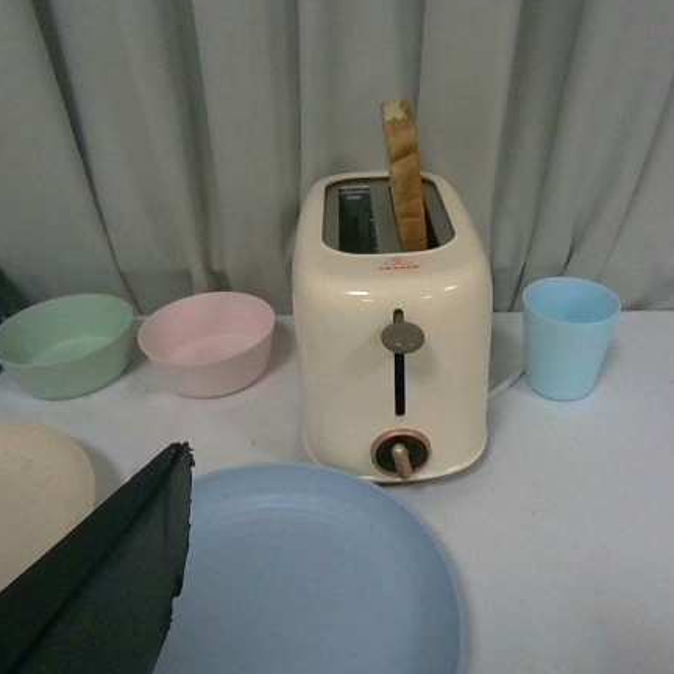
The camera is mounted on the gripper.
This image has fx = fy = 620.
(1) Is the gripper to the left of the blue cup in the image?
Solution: yes
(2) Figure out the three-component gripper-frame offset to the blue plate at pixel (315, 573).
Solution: 0.041 metres left, 0.255 metres down and 0.166 metres forward
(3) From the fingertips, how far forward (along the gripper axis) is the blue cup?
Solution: 0.324 metres
